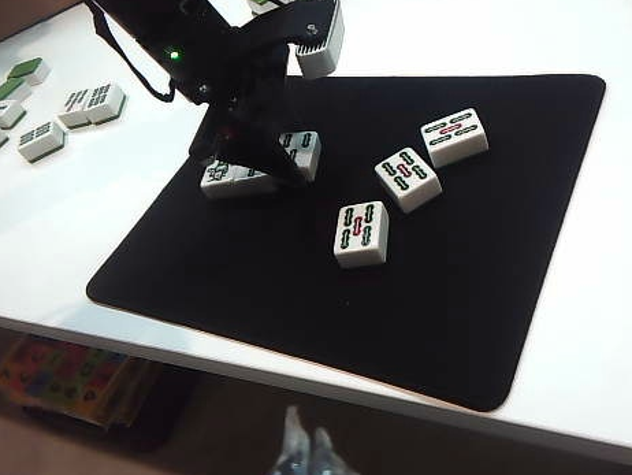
Question: Give me the range from the camera to the surface at (188, 69).
Answer: 17.4 inches.

Question: Give me the range from the camera to the surface at (156, 144).
Answer: 26.0 inches.

Question: Give me the range from the camera to the surface at (591, 126).
Answer: 17.3 inches.

Question: Give me the range from the camera to the surface at (387, 267).
Answer: 17.0 inches.

Question: Give me the range from the camera to the surface at (66, 466).
Answer: 56.6 inches.

